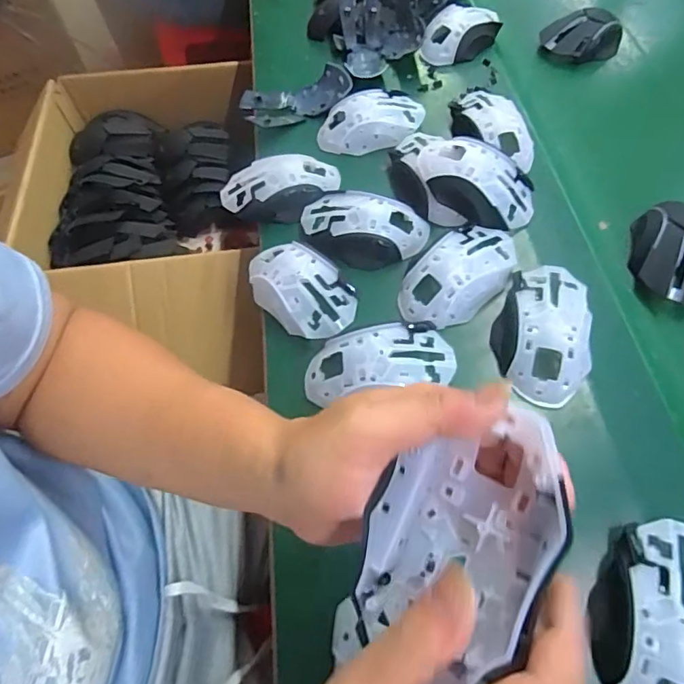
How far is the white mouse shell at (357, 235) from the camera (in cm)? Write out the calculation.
Edge pixels: (301, 215), (425, 246)
Physical span: about 11.8 cm
Apparent span = sqrt((425 - 301)^2 + (246 - 215)^2) = 128 px
Focal length: about 510 px
Depth = focal length * physical span / apparent span = 510 * 11.8 / 128 = 47.0 cm
